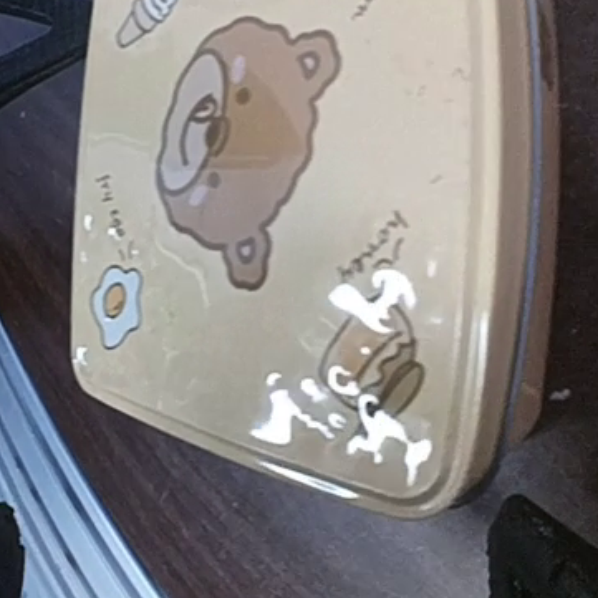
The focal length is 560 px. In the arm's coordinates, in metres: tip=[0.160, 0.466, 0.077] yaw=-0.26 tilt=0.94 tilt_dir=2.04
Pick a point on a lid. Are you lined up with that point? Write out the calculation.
Lid: pixel (310, 181)
Where the gripper would land if it went straight down: (405, 483)
Offset right in the picture ≈ 0.015 m (measured parallel to the ground, though from here the point appears left of the landing spot)
Offset up in the picture ≈ 0.065 m
Picture right, in the arm's axes = (cos(yaw), sin(yaw)) = (cos(-0.26), sin(-0.26)) = (0.966, -0.257)
Picture up, in the arm's axes = (-sin(yaw), cos(yaw)) = (0.257, 0.966)
Move = offset right · picture right + offset up · picture up = 0.015 · (0.966, -0.257) + 0.065 · (0.257, 0.966) = (0.031, 0.059) m
Target = tip + move = (0.160, 0.466) + (0.031, 0.059) = (0.191, 0.525) m
Length of the move = √(0.031² + 0.059²) = 0.067 m
Lined up (within 0.02 m)? 0.067 ≥ 0.02, so no
